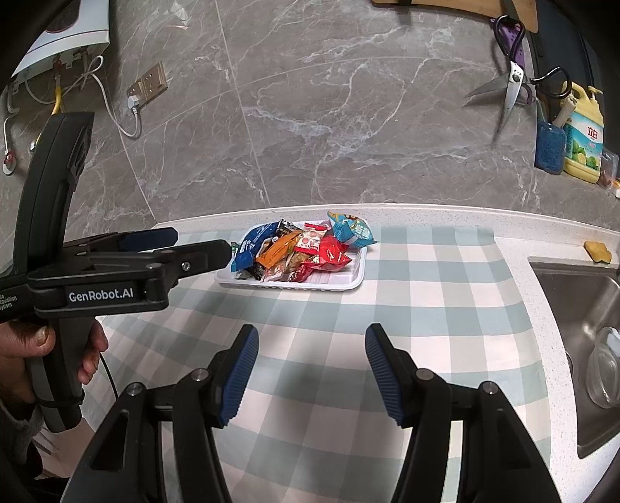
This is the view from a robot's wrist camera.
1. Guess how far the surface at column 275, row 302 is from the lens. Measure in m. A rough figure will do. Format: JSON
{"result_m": 0.38}
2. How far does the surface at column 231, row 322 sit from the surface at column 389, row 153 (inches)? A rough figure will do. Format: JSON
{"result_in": 16}
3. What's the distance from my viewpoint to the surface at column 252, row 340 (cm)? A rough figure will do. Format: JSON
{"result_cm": 11}
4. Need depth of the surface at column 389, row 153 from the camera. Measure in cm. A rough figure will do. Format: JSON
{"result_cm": 39}
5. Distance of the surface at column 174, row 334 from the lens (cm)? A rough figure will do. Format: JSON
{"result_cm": 36}
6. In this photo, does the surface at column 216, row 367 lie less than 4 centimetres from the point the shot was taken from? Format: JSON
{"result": false}
